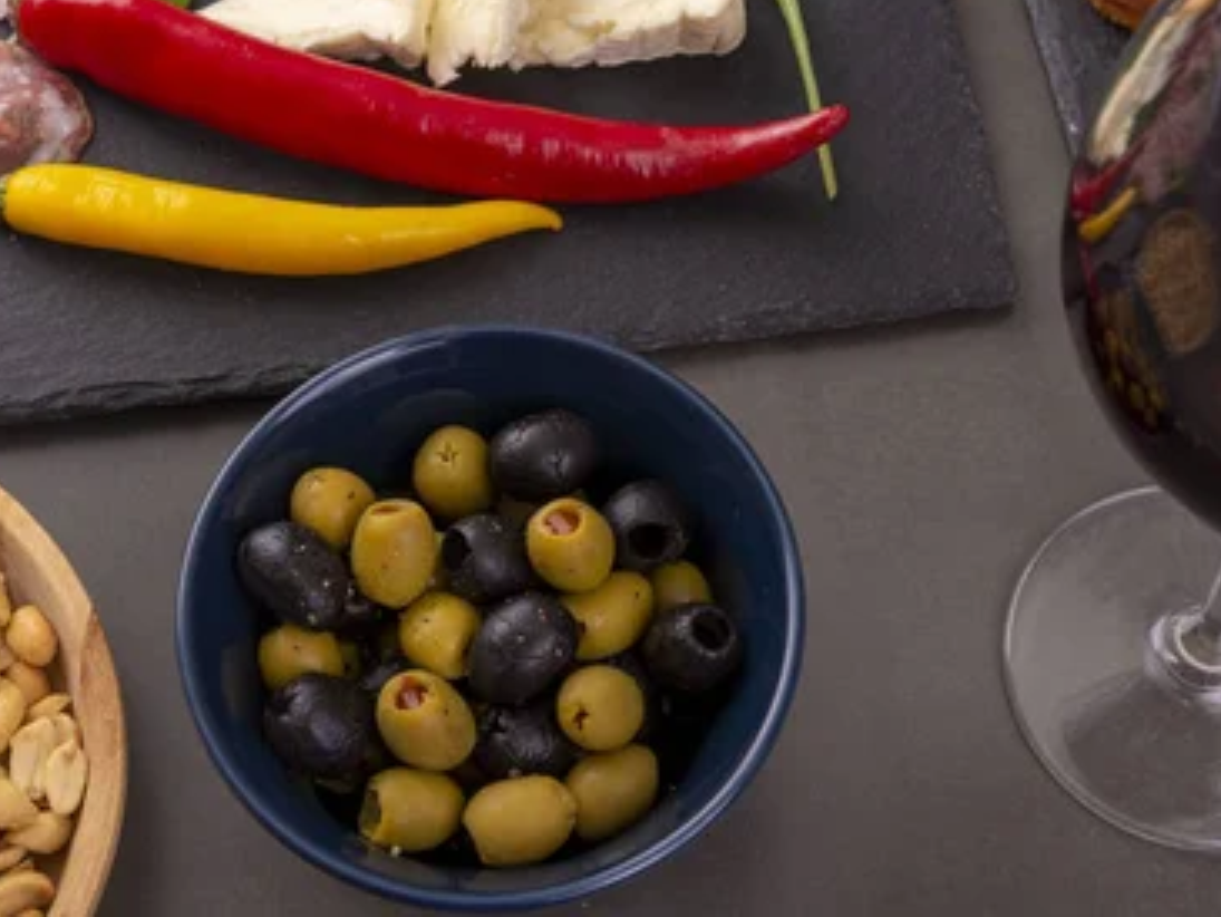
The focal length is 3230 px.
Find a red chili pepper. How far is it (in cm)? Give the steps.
Location: (386, 112)
Opposite edges: (25, 31), (821, 145)
Size in pixels = √((821 − 25)² + (145 − 31)²) = 804 px
Real size ≈ 16.3 cm
Distance from the camera = focal length × real size ÷ size in pixels = 3230 × 16.3 ÷ 804 = 65.5 cm
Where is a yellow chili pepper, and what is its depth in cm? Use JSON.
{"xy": [239, 225], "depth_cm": 64.3}
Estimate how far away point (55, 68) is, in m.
0.67
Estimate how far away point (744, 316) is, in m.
0.65
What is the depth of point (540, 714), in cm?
55.9
